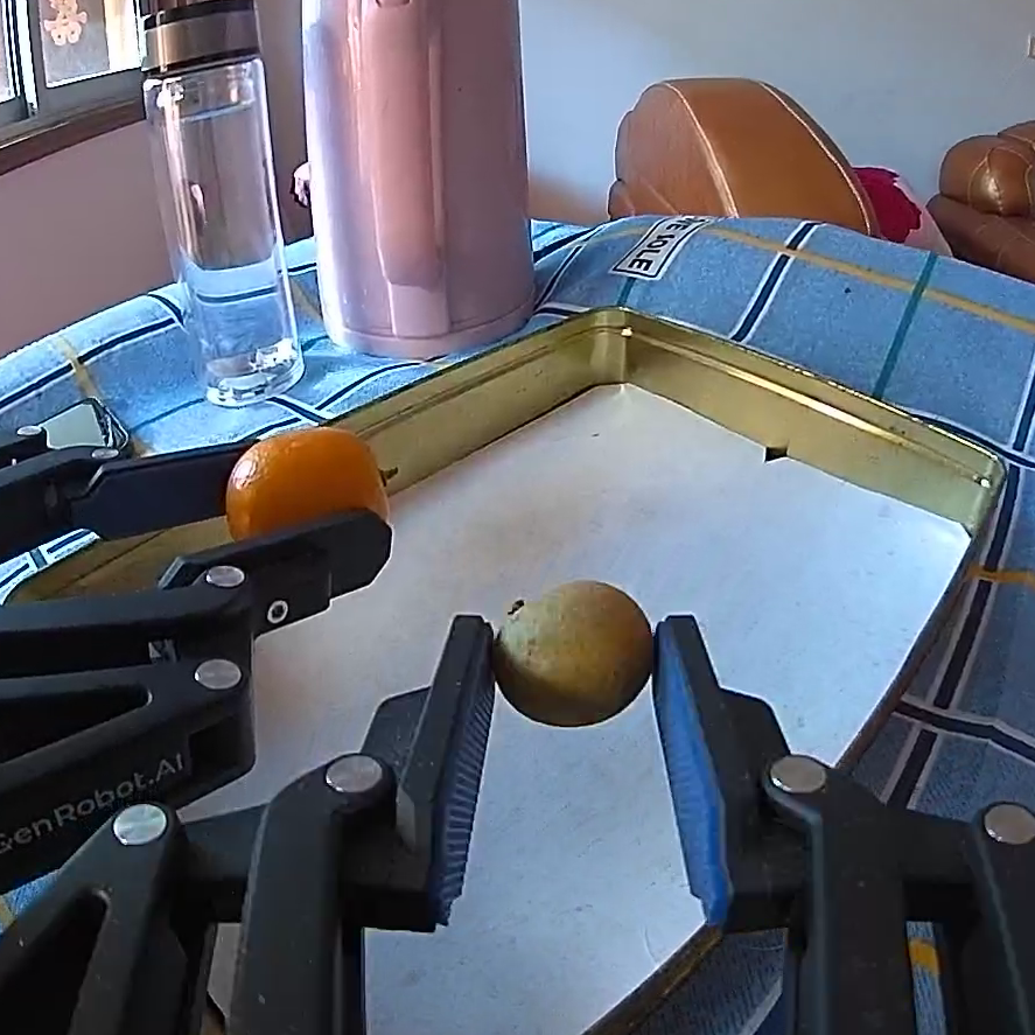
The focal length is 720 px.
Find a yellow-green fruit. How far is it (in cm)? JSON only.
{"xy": [568, 651], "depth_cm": 11.0}
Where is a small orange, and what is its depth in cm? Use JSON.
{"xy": [289, 477], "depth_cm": 15.3}
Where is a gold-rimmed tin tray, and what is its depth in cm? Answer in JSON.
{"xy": [736, 488], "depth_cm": 28.1}
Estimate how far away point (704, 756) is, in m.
0.08
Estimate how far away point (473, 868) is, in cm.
15.5
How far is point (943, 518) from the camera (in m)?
0.25
